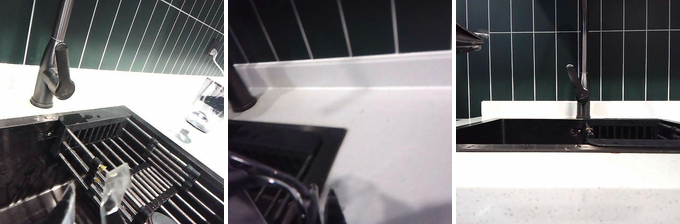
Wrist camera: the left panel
**Question:** From the camera, how far is the counter near x=217, y=153? (Unit: cm) A rough figure will do.
**Answer:** approximately 56 cm

**Question:** the faucet near x=50, y=79 or pixel x=119, y=68 nearer to camera
**Answer:** the faucet near x=50, y=79

**Question:** Would you say pixel x=67, y=216 lies more than 4.3 cm from where the camera is?
**Answer:** yes

**Question:** What's the straight distance from pixel x=67, y=216 over to the sink near x=2, y=163? (Unit: cm) A rough figure will do.
**Answer:** approximately 35 cm

